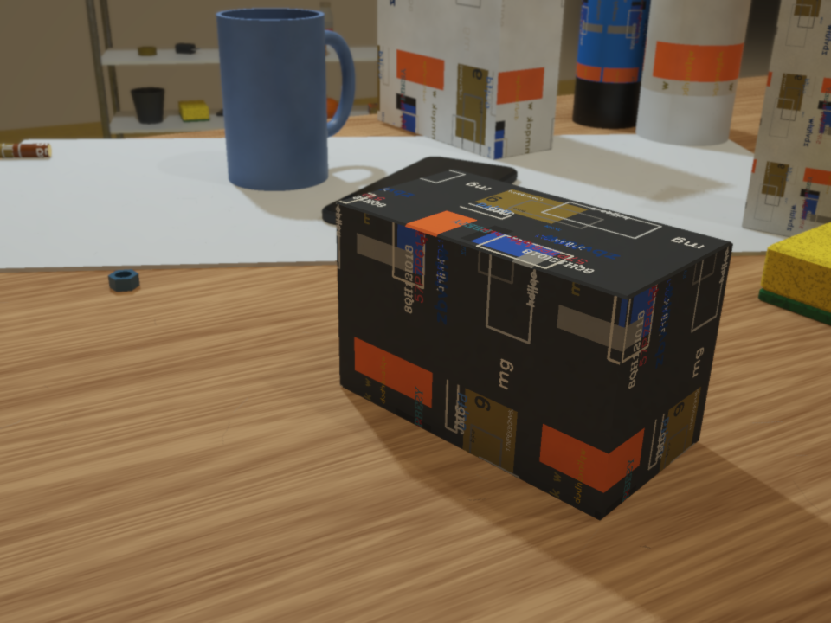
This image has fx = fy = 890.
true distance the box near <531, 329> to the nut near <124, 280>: 24.3 centimeters.
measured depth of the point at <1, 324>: 40.9 centimeters.
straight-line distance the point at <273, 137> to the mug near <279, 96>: 2.6 centimeters.
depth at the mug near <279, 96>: 56.8 centimeters.
